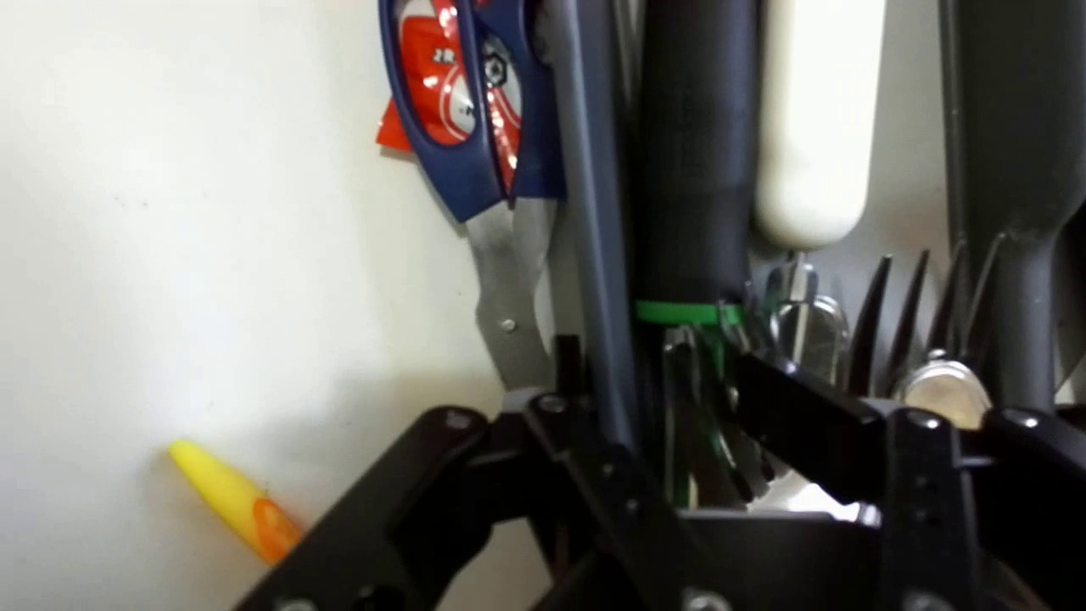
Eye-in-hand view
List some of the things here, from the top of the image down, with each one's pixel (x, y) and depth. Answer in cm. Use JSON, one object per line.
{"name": "red plastic packet", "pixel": [430, 43], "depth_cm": 18.7}
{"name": "dark gray utensil", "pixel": [586, 59], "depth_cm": 15.3}
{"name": "black plastic spatula", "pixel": [1015, 70], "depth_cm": 16.0}
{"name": "black and green handle", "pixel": [695, 178], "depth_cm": 15.2}
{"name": "blue-handled scissors", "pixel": [509, 244], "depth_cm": 18.7}
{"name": "metal fork", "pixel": [945, 381], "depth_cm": 17.2}
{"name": "yellow and orange pen", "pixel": [244, 507], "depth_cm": 21.5}

